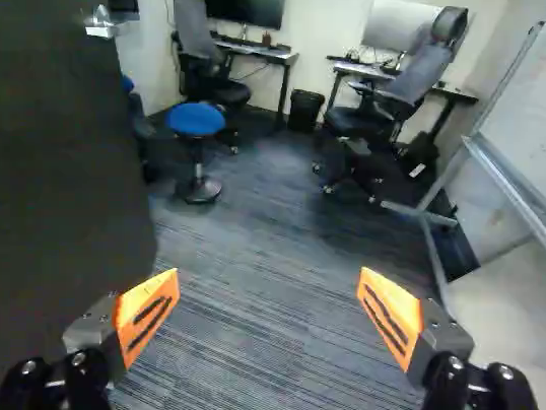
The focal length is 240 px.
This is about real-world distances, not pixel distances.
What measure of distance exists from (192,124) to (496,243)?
1.796 m

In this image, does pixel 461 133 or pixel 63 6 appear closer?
pixel 63 6

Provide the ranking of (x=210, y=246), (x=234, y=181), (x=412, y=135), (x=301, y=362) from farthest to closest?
(x=412, y=135) → (x=234, y=181) → (x=210, y=246) → (x=301, y=362)

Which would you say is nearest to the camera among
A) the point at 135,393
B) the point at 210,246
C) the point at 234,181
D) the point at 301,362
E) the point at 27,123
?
the point at 27,123

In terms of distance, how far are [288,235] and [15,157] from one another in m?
1.267

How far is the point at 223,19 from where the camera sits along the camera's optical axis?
2.534 m

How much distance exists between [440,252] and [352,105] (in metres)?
1.837

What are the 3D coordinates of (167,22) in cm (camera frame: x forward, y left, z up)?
(228.1, 97.8, 168.8)

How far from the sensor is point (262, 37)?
103.54 inches

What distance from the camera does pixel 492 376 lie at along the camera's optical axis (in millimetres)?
99

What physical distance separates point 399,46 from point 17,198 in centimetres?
282.3

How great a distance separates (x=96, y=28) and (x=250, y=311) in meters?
1.096

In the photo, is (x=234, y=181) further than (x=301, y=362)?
Yes

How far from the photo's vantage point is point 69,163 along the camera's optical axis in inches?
21.61

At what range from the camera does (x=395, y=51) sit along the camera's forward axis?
2.326m

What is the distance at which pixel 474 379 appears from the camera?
10.0cm

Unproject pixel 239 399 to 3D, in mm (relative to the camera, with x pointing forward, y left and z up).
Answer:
(831, 123, -704)

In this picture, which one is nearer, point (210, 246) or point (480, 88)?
point (210, 246)

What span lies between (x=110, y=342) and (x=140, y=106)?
257.2cm

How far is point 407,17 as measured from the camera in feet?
7.043

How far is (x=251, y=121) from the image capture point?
114.58 inches

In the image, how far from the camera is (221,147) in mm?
2278

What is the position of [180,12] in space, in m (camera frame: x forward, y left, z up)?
(1.751, 0.662, 1.363)
